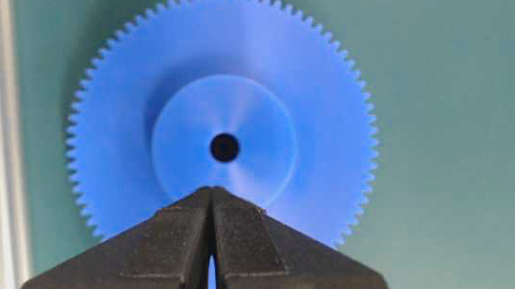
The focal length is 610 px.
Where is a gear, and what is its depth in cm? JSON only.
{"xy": [225, 92], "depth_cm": 23.4}
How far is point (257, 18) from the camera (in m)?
0.244
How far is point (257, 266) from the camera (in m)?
0.102
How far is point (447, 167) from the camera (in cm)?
26.1
